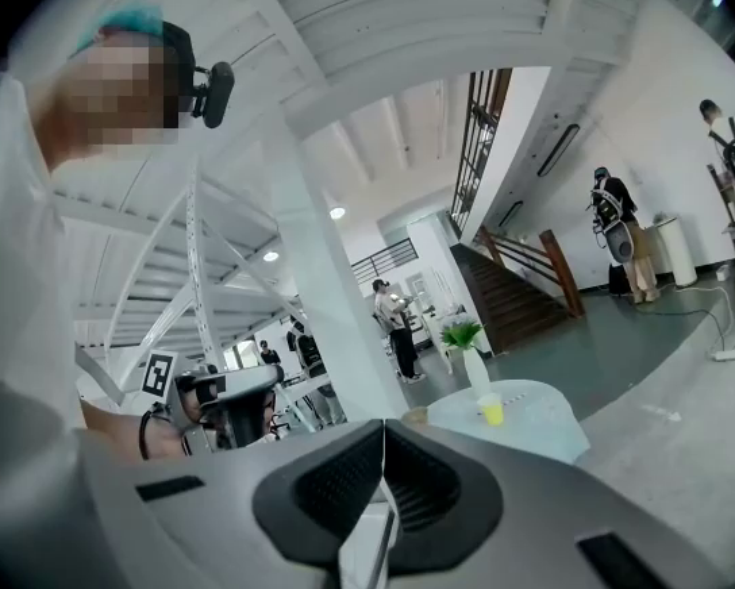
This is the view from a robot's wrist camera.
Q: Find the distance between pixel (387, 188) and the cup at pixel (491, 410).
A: approx. 755.3 centimetres
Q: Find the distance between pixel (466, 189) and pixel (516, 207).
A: approx. 131.7 centimetres
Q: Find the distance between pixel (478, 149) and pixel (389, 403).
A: approx. 460.5 centimetres
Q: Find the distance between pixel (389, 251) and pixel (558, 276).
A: approx. 501.2 centimetres
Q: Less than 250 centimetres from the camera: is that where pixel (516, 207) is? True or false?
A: false
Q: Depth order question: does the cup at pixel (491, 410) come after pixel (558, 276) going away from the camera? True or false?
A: false
